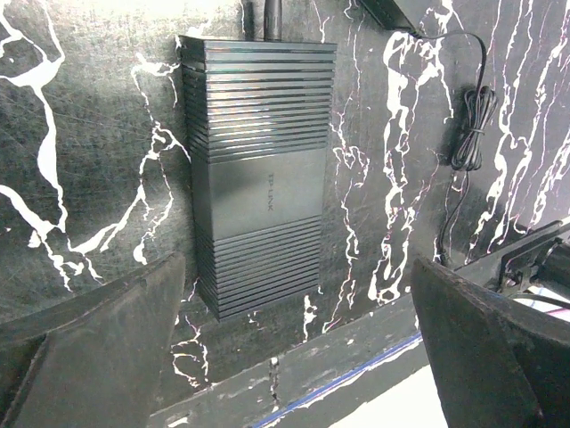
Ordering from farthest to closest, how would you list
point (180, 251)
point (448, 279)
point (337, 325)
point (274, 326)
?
1. point (337, 325)
2. point (274, 326)
3. point (180, 251)
4. point (448, 279)

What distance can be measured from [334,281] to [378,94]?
0.445ft

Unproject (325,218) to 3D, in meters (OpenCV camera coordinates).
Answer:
(0.027, 0.003, 0.256)

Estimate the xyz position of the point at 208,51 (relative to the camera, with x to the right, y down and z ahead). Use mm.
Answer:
(-29, -63, 151)

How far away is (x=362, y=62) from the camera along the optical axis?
0.22 metres

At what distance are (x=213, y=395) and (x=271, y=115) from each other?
19.8 cm

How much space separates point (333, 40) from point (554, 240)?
42.4 centimetres

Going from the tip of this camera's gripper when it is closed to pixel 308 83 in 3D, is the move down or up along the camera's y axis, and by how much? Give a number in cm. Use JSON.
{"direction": "up", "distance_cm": 8.0}

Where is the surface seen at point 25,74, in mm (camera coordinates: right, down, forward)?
(-97, -52, 147)

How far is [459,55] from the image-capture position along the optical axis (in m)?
0.26

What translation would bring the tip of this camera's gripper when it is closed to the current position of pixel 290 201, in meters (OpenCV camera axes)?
(-0.001, -0.026, 0.052)

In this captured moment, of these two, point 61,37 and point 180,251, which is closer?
point 61,37

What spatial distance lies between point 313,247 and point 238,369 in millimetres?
112

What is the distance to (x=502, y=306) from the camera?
0.09 m

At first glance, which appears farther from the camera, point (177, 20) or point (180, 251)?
point (180, 251)

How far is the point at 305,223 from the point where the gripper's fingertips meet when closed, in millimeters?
66

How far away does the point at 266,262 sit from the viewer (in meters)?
0.21

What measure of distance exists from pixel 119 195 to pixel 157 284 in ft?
0.24

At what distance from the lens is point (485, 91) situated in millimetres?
276

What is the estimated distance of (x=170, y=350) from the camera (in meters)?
0.23

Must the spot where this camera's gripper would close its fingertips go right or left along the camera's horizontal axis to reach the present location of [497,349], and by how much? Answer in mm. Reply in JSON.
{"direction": "right", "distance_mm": 43}

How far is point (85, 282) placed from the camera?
0.19 metres

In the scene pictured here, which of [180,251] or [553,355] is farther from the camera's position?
[180,251]

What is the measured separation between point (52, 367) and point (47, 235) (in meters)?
0.12

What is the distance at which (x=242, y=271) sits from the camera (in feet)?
0.67

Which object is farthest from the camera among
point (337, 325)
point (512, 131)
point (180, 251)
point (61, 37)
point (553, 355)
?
point (512, 131)

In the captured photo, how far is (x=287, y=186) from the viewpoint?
197 millimetres
